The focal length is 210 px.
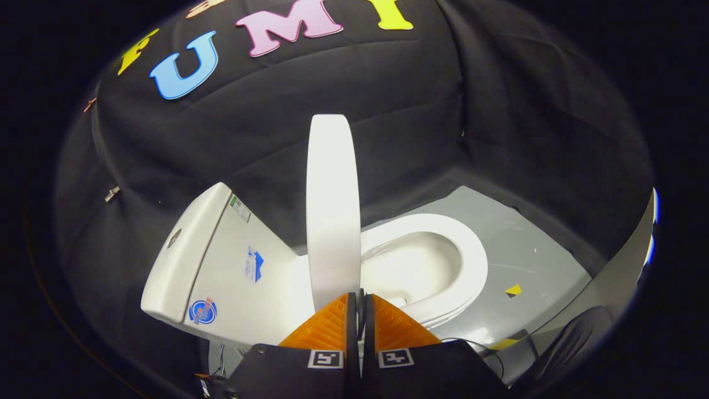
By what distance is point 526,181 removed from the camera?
2.565ft

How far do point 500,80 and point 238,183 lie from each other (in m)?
1.25

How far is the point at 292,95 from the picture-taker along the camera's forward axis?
2.097 ft

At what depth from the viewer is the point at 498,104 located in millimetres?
690

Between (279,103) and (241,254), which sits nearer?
(241,254)

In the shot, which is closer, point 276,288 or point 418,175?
point 276,288

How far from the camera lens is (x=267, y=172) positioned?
787 millimetres

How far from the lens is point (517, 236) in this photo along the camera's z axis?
709 mm

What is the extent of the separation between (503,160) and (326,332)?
3.749 feet

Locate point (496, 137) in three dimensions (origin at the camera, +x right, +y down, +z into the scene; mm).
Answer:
(702, -366, 821)

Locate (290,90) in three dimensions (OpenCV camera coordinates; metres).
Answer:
(-0.229, -0.452, 0.625)

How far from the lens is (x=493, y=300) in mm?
541

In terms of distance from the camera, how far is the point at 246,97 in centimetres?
58.6

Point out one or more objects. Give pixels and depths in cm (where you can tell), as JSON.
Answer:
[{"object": "pale bowl", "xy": [407, 269]}, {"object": "tank", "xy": [207, 267], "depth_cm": 26.2}, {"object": "smooth grey floor", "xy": [521, 241], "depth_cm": 68.1}, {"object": "small yellow marker", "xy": [513, 289], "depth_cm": 53.8}, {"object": "toilet lid", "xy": [331, 209]}, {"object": "open seat", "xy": [455, 273]}]

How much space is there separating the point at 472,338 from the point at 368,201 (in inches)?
32.92

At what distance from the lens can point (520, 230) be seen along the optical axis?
721mm

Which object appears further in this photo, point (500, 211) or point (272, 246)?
point (500, 211)

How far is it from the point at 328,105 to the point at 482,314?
1034 millimetres
